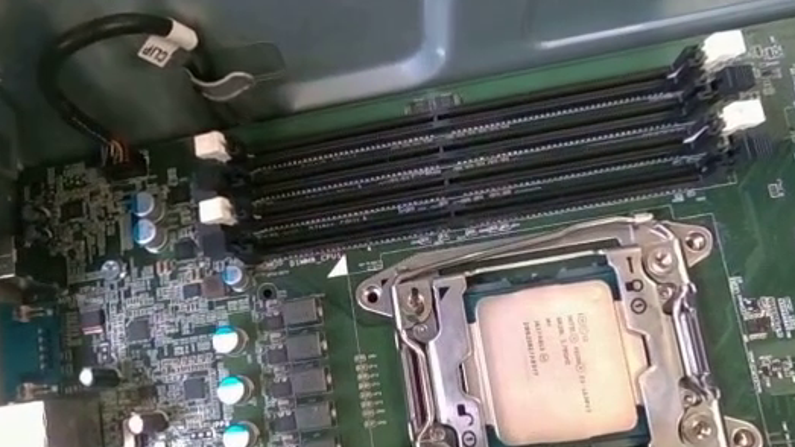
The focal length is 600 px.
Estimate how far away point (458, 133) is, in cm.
18.2
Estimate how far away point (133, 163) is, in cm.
19.6
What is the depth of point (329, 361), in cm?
18.0
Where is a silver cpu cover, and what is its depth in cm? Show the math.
Pixel: (567, 358)
Opposite edges: (408, 396), (701, 341)
Span in pixels = √((701 - 408)² + (396 - 341)²) = 298 px
True span ≈ 8.1 cm
Distance from the camera = focal length · true span / span in pixels = 600 · 8.1 / 298 = 16.3 cm
